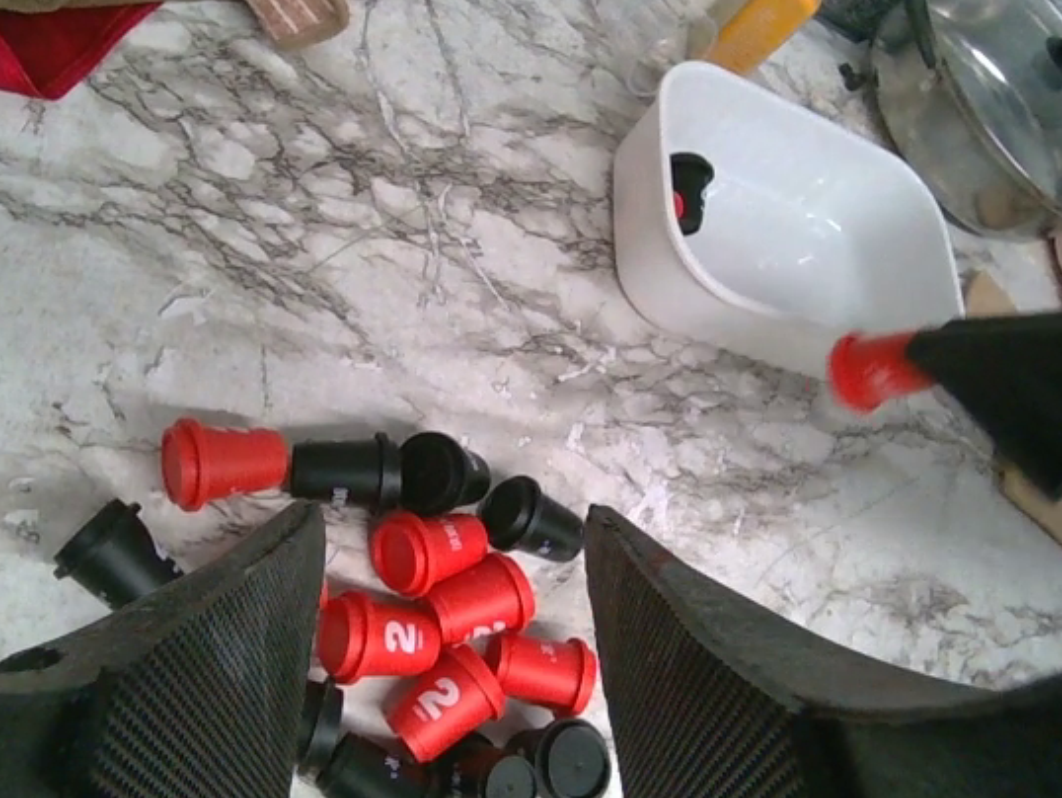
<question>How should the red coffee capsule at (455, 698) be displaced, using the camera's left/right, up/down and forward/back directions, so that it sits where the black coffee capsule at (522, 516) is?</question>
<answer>Right by 29 millimetres, up by 68 millimetres, forward by 36 millimetres</answer>
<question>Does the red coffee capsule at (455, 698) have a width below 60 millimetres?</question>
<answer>Yes</answer>
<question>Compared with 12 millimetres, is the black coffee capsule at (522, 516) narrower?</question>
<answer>No</answer>
